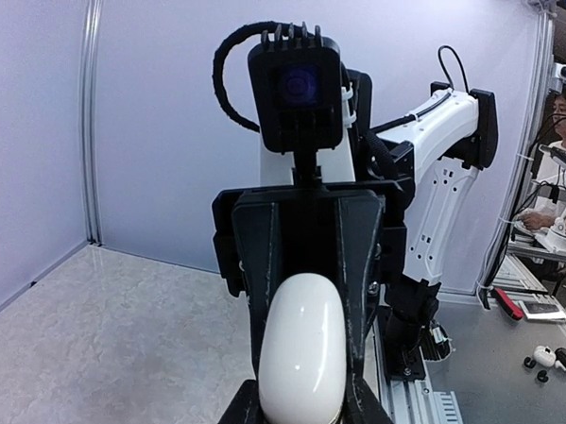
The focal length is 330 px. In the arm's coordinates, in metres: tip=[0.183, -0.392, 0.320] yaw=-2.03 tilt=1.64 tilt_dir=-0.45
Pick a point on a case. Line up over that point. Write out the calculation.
Case: pixel (302, 364)
Spot straight below the gripper: (302, 392)
Offset right in the image ≈ -0.003 m
Offset up in the image ≈ -0.014 m (as if seen from straight overhead; perspective puts the point's pixel above the landing spot)
Image right, in the arm's axes = (cos(yaw), sin(yaw)) = (cos(-2.03), sin(-2.03)) = (-0.443, -0.896)
Image up, in the arm's axes = (-sin(yaw), cos(yaw)) = (0.896, -0.443)
Move = offset right · image right + offset up · image up = -0.003 · (-0.443, -0.896) + (-0.014) · (0.896, -0.443) = (-0.011, 0.009) m
New position = tip + move = (0.183, -0.392) + (-0.011, 0.009) = (0.172, -0.383) m
Length of the move = √((-0.011)² + 0.009²) = 0.014 m
Lined up before the move (within 0.02 m)? 0.014 < 0.02, so yes
